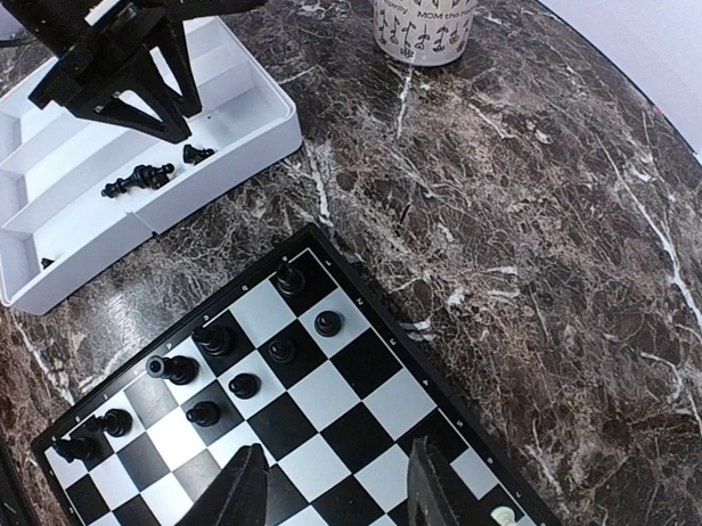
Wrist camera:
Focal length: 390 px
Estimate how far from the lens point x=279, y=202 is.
Looking through the camera, point x=279, y=202 is about 0.278 m away.

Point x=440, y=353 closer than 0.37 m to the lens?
yep

